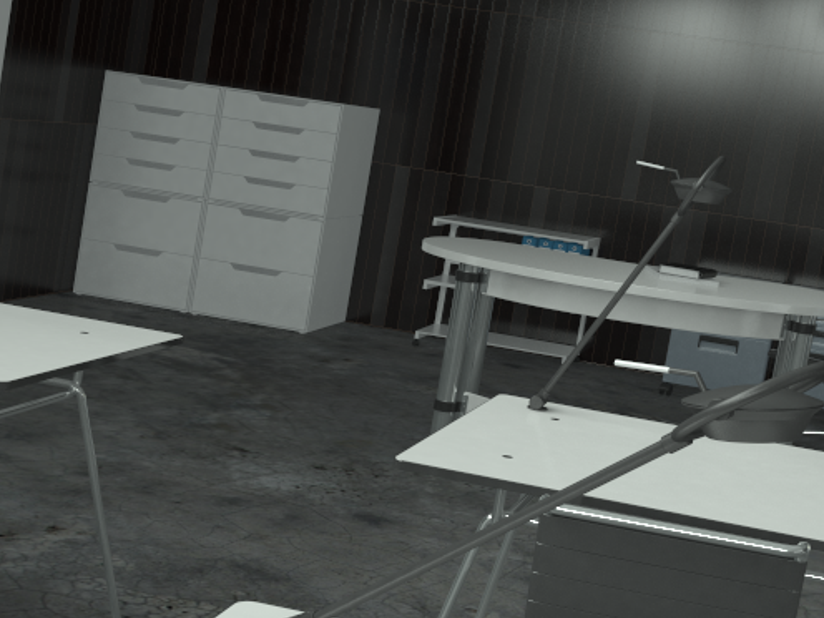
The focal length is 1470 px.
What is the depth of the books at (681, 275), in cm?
521.9
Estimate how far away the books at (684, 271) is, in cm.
517.4
